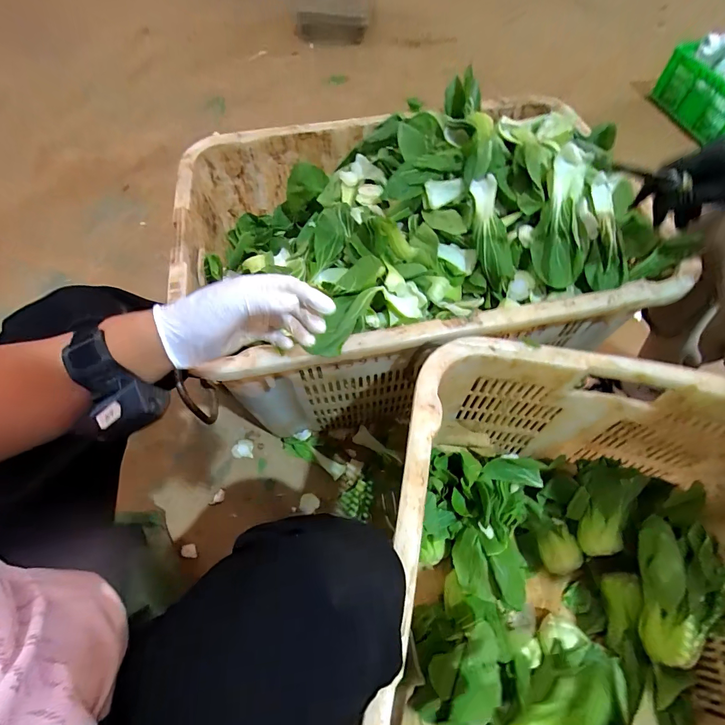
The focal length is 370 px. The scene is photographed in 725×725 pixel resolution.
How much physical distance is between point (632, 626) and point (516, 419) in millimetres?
325

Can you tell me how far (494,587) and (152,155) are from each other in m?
1.466

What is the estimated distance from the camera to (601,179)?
1.703 ft

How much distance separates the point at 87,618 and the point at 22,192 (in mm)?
1493

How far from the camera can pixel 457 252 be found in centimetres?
53.5

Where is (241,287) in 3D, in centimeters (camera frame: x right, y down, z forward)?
(-10.1, -6.3, 31.1)

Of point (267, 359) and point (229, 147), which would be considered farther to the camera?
point (229, 147)

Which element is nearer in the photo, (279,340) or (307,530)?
(307,530)

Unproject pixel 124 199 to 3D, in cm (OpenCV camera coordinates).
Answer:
(-75.7, -51.8, 118.3)

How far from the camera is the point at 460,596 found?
53.6 centimetres

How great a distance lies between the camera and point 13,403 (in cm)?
31.1

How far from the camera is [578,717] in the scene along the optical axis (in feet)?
1.010

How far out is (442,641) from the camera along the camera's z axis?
51.6cm

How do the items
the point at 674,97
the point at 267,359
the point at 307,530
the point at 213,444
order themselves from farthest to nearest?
1. the point at 674,97
2. the point at 213,444
3. the point at 267,359
4. the point at 307,530

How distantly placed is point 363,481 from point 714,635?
0.509m

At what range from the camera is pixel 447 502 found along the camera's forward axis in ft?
1.763

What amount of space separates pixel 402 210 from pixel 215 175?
34.2cm

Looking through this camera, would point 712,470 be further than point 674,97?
No

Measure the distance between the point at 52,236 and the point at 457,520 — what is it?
1454 mm

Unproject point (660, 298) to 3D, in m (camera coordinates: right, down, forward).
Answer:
(0.359, -0.077, 0.447)

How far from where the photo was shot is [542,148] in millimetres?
506

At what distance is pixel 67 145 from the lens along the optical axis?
1200 millimetres

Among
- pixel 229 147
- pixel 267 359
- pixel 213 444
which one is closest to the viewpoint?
pixel 267 359
